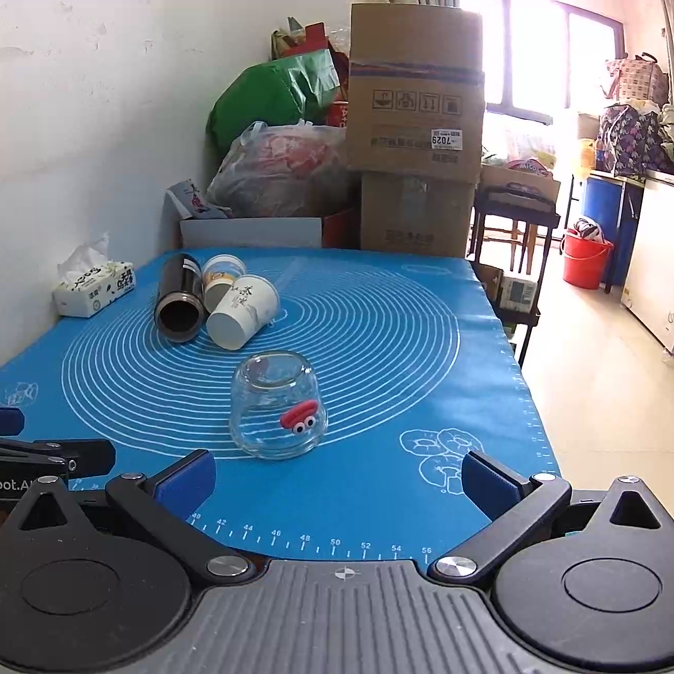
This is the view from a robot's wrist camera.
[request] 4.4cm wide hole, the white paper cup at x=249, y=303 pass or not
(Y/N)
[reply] N
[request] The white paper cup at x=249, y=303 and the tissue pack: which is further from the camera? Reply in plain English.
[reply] The farther one is the tissue pack.
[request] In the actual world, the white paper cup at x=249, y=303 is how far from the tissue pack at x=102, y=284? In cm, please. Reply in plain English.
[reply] About 31.1cm.
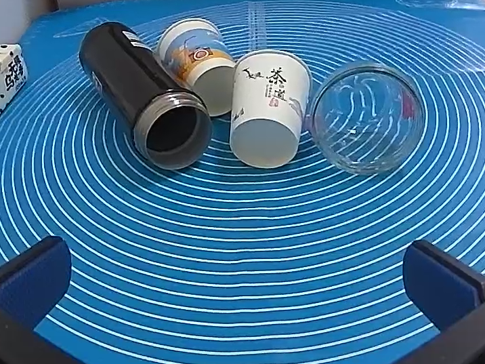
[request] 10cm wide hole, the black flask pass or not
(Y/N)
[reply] Y
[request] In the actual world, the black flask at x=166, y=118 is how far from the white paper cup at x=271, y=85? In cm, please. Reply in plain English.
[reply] About 8.7cm.
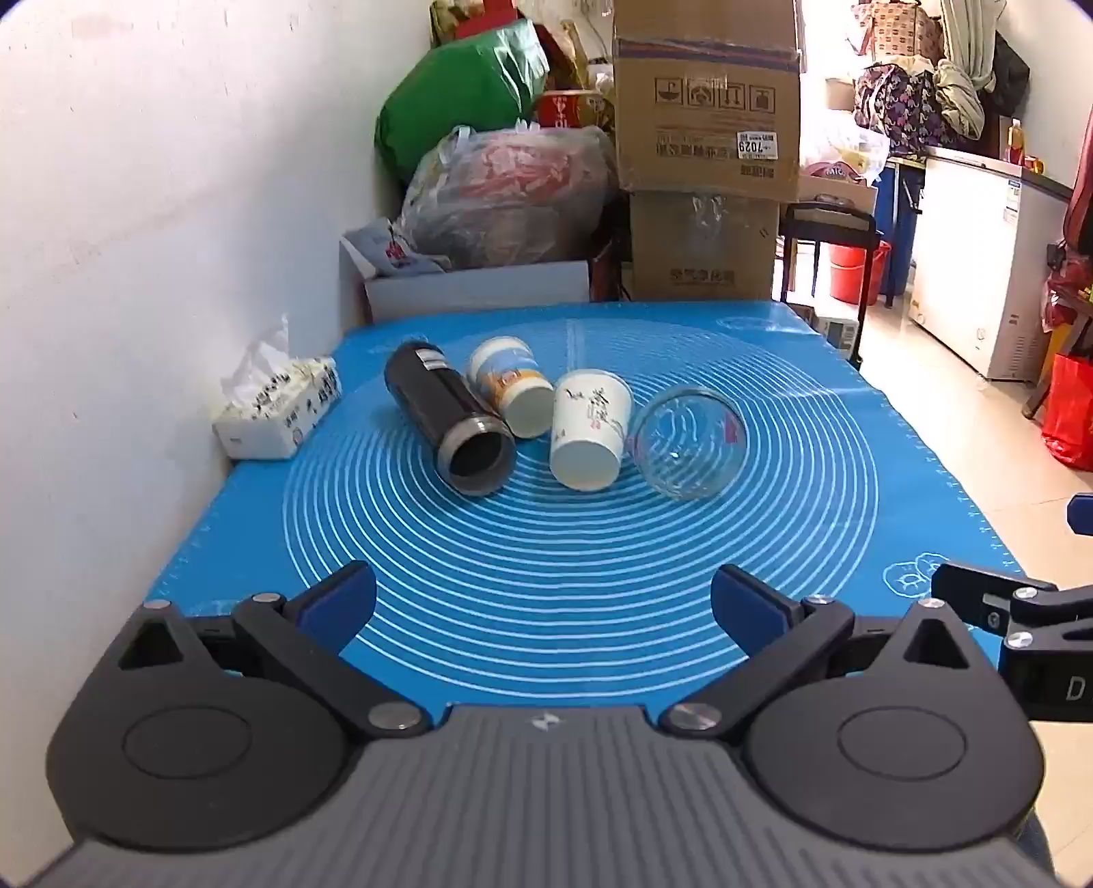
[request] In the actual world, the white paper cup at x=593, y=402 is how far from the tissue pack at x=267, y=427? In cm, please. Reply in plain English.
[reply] About 30.7cm.
